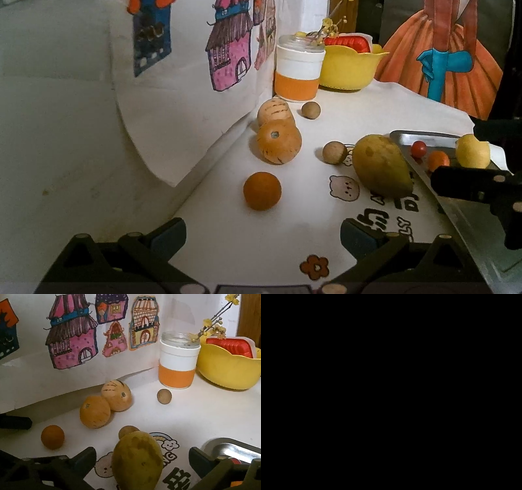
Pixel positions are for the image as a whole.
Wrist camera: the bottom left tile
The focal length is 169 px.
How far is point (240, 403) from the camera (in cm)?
31.5
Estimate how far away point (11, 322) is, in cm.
14.6
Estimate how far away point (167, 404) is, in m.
0.300
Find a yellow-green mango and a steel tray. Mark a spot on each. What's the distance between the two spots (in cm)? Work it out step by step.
Yellow-green mango: at (137, 463), depth ≈ 14.2 cm
Steel tray: at (244, 451), depth ≈ 19.5 cm
Offset in the image plane ≈ 14.5 cm
Depth offset = 19.5 - 14.2 = 5.3 cm
Total distance = sqrt(offset in the image plane^2 + depth offset^2) = sqrt(14.5^2 + 5.3^2) = 15.4 cm
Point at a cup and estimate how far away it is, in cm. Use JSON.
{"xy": [176, 366], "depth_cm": 31.5}
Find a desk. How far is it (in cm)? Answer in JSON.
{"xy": [219, 416], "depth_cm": 27.8}
